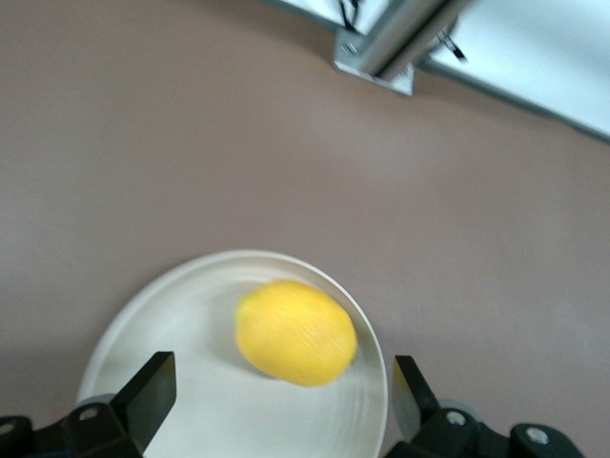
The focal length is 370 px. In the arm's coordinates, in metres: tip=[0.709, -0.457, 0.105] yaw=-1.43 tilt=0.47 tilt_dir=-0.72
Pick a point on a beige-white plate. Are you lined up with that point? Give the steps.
Beige-white plate: pixel (238, 412)
Where the gripper would land: (258, 360)
Error right in the picture ≈ -0.002 m
Error up in the picture ≈ -0.038 m
Picture right, in the arm's axes = (cos(yaw), sin(yaw)) = (cos(-1.43), sin(-1.43)) = (0.140, -0.990)
Picture up, in the arm's axes = (-sin(yaw), cos(yaw)) = (0.990, 0.140)
Move = error right × picture right + error up × picture up = -0.002 × (0.140, -0.990) + (-0.038) × (0.990, 0.140) = (-0.038, -0.003) m
Goal = tip + move = (0.709, -0.457) + (-0.038, -0.003) = (0.671, -0.460) m
Length of the move = √((-0.038)² + (-0.003)²) = 0.038 m
Lined up (within 0.02 m)? 0.038 ≥ 0.02, so no
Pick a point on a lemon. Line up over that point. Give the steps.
Lemon: pixel (295, 334)
Where the gripper would land: (258, 360)
Error right in the picture ≈ 0.018 m
Error up in the picture ≈ 0.014 m
Picture right, in the arm's axes = (cos(yaw), sin(yaw)) = (cos(-1.43), sin(-1.43)) = (0.140, -0.990)
Picture up, in the arm's axes = (-sin(yaw), cos(yaw)) = (0.990, 0.140)
Move = error right × picture right + error up × picture up = 0.018 × (0.140, -0.990) + 0.014 × (0.990, 0.140) = (0.016, -0.016) m
Goal = tip + move = (0.709, -0.457) + (0.016, -0.016) = (0.725, -0.473) m
Length of the move = √(0.016² + (-0.016)²) = 0.023 m
Lined up already (within 0.02 m)? 0.023 ≥ 0.02, so no
